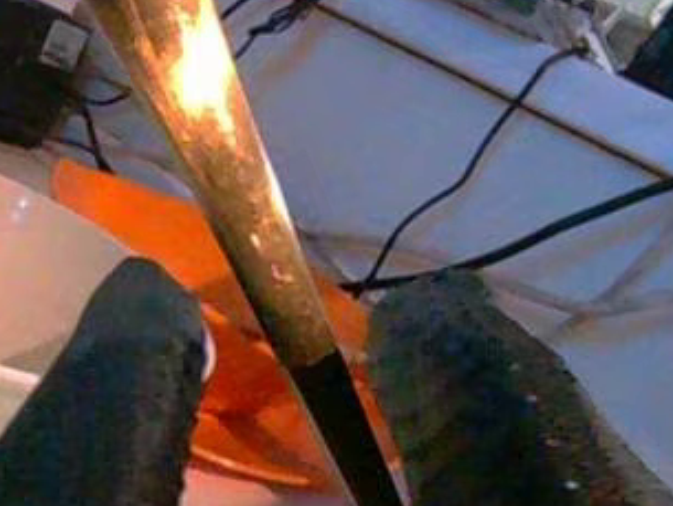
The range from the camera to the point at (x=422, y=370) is 8.5 cm.
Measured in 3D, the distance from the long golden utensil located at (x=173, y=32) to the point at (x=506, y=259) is 44.3 cm.
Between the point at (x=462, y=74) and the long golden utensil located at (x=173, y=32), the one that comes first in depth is the long golden utensil located at (x=173, y=32).
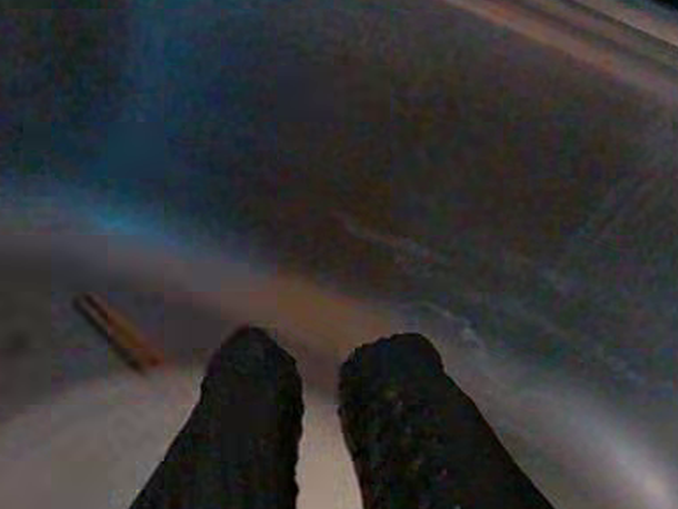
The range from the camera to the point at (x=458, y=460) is 6.9 cm.
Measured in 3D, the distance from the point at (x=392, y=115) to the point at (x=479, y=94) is 3.5 cm.
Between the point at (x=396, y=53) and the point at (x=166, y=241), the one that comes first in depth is the point at (x=396, y=53).
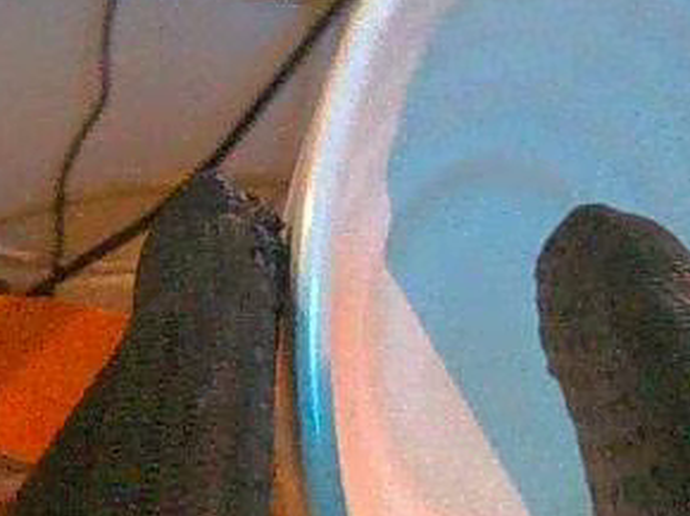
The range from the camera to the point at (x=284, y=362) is 8.8 cm.
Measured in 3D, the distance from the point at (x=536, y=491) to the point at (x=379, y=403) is 3.3 cm.
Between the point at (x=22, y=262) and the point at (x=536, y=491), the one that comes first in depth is the point at (x=536, y=491).
